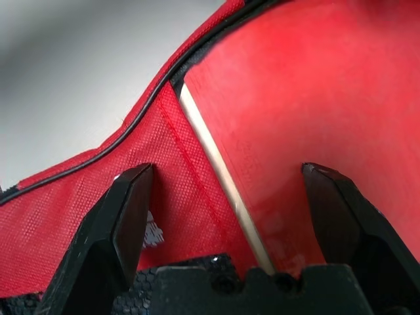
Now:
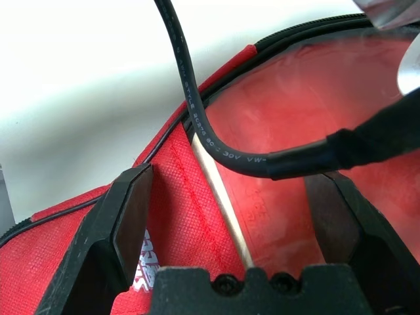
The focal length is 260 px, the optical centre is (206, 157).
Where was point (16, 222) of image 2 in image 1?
[2, 190]
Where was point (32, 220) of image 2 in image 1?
[19, 188]
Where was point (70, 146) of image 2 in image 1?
[55, 108]
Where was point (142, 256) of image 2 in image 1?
hidden
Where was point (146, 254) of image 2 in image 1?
hidden
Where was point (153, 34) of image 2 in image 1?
out of view
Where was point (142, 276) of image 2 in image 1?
hidden
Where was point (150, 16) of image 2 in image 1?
out of view
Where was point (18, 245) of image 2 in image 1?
[6, 210]
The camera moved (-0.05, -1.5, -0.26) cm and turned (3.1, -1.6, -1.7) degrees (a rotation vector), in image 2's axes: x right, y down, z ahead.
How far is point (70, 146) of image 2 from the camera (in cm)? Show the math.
Same point in image 1: (55, 108)
Lens distortion: small
Without the rotation = (55, 108) rotated by (-3.1, 1.6, 1.7) degrees = (67, 119)
Shift in y = 119 - 146 = -27 px
Pixels from centre = 119 - 157 = -38 px
Depth = (focal length · move down - pixels from centre · move ahead) / shift = (260 · (-1.5) - (-38) · (-0.26)) / (-27) = (-390 - 9.88) / (-27) = -399.88 / (-27) = 14.8 cm
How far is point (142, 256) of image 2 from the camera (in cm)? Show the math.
Same point in image 1: hidden, so can't triangulate
Depth ≈ 11.4 cm
